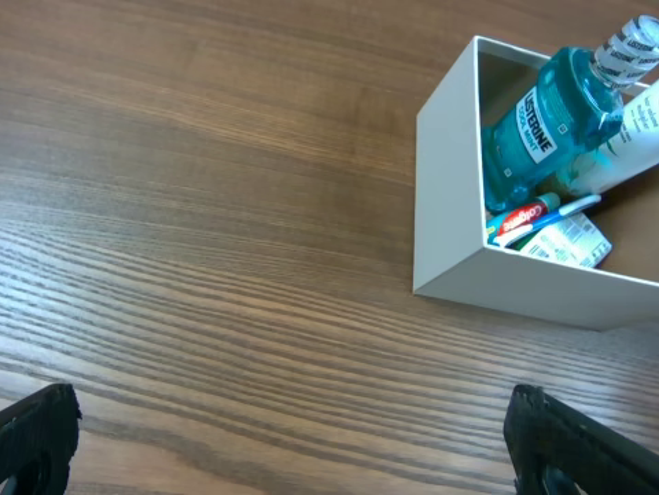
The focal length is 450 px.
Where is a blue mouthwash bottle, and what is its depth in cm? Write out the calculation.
Position in the image: (563, 118)
Edge pixels: (538, 78), (602, 142)
Span in pixels = sqrt((602 - 538)**2 + (142 - 78)**2) = 91 px
Real span ~ 6.7 cm
Distance from the camera = focal length * real span / span in pixels = 450 * 6.7 / 91 = 33.1 cm
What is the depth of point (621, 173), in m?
0.359
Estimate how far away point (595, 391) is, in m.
0.364
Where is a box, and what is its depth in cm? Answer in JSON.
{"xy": [496, 286], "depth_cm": 32.5}
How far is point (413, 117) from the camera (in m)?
0.439
